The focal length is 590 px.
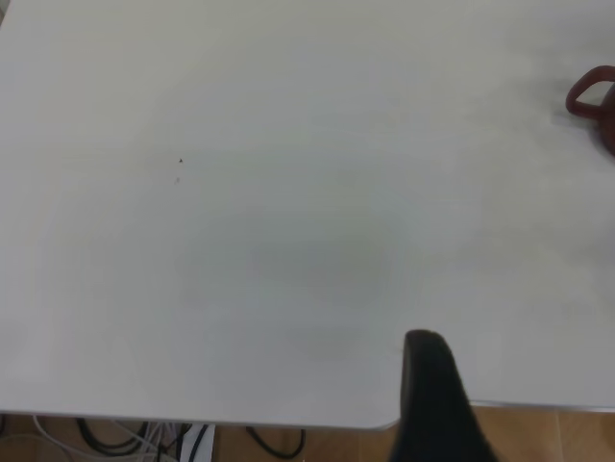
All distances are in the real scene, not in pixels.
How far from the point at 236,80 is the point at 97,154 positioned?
15.5cm

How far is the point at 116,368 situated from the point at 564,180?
0.424 metres

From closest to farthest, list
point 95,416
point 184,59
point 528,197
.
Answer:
point 95,416
point 528,197
point 184,59

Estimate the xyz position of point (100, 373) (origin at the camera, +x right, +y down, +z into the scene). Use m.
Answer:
(-0.170, 0.108, 0.472)

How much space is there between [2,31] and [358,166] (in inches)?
16.29

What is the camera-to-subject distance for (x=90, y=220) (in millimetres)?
532

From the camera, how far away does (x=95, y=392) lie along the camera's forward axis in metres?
0.466

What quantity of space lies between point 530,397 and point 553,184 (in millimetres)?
198

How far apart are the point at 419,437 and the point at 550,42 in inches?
24.51

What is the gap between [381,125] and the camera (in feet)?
1.884

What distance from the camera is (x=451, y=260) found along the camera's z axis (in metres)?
0.511

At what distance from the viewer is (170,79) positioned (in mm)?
602

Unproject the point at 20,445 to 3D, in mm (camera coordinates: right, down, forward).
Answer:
(-628, 444, 1271)

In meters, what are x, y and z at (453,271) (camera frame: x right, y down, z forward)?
(0.119, 0.029, 0.507)

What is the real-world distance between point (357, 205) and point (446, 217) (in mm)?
80

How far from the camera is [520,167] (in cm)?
55.1

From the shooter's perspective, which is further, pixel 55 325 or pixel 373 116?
pixel 373 116

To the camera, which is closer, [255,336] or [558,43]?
[255,336]

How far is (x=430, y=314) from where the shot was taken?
490 mm

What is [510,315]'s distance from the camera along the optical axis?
48.9cm

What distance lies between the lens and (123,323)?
0.490 meters

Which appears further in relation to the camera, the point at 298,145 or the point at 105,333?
the point at 298,145

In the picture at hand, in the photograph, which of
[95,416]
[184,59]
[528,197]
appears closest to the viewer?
[95,416]
